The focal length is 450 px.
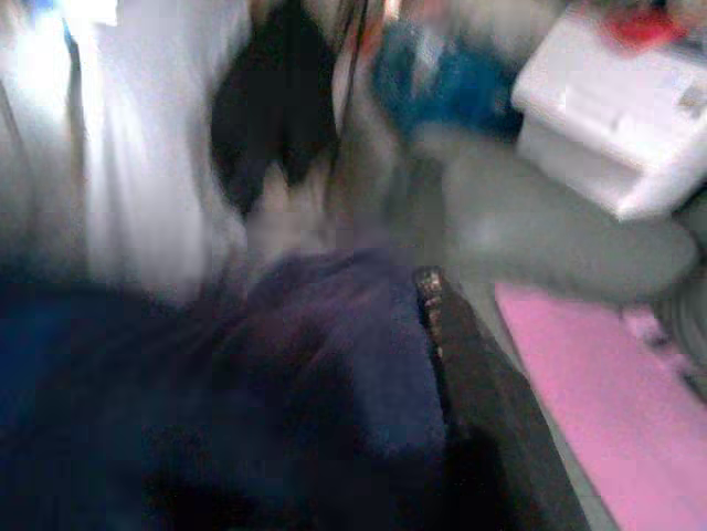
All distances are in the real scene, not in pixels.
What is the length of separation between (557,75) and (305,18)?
51.8 cm

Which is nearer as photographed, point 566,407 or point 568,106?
point 566,407

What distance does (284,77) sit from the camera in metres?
0.86

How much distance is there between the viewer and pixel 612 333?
0.85 m

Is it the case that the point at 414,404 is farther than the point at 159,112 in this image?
No

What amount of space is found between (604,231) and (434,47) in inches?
23.75

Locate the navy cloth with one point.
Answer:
[331, 377]

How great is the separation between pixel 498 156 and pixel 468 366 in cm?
96.2

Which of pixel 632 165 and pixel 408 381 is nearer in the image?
pixel 408 381

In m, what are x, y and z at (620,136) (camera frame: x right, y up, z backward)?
(0.498, 0.235, -0.839)

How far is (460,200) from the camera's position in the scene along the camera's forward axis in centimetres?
84.0

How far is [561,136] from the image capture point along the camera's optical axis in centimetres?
93.7

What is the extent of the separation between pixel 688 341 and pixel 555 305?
10.91 inches

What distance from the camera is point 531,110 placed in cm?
95.2

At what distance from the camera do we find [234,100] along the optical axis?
2.846ft

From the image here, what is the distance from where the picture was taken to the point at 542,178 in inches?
36.65

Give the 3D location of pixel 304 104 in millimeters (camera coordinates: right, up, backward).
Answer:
(-104, 316, -902)

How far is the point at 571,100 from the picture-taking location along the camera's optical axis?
2.928ft
